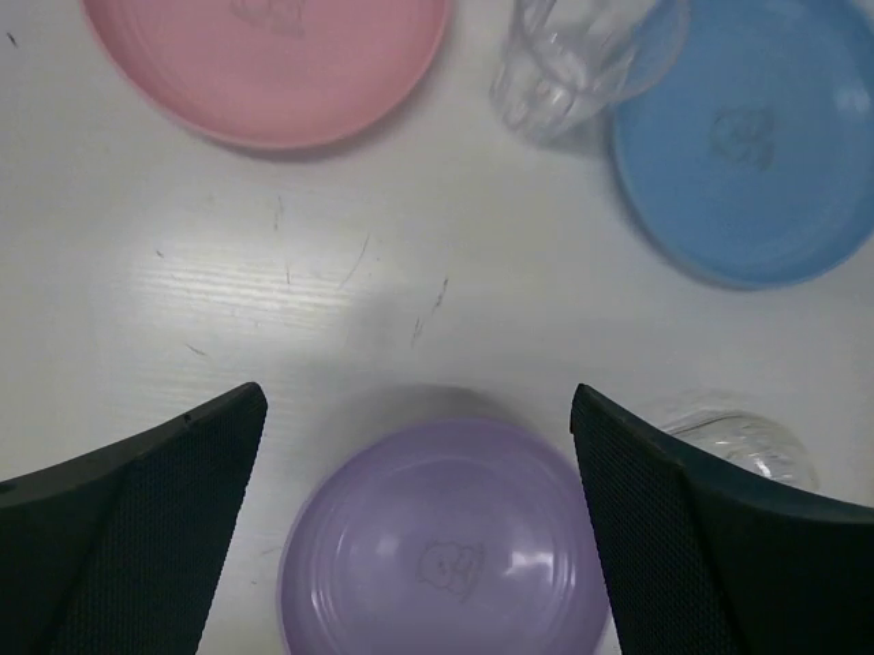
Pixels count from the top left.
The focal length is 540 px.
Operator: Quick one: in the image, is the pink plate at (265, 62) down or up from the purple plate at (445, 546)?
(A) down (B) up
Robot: (B)
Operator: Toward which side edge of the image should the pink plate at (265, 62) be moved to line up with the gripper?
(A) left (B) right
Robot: (B)
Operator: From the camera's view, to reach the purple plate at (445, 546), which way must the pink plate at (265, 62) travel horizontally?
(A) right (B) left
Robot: (A)
